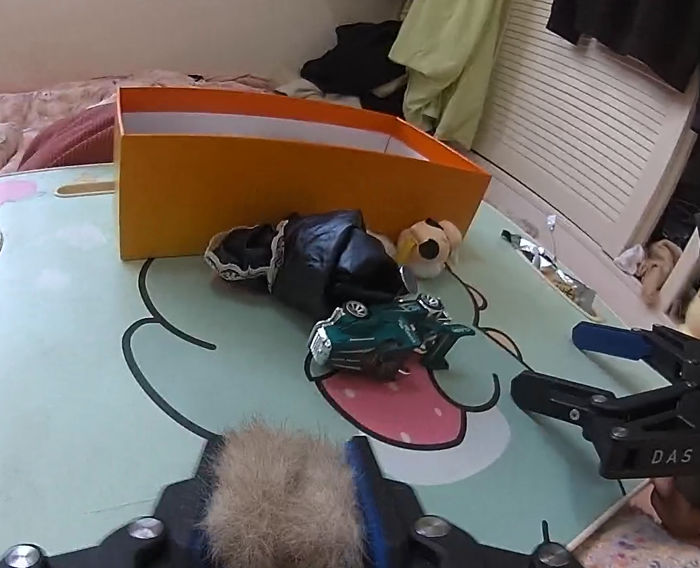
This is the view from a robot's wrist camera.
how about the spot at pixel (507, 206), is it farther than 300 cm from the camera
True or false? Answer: False
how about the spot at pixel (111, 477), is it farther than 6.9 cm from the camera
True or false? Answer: True
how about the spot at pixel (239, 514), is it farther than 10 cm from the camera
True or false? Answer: False
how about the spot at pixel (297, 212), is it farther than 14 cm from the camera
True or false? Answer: True
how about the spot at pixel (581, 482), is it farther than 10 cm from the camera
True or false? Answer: True
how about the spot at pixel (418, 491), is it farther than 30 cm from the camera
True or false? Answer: False
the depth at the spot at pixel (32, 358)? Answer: Estimated at 12.5 cm.
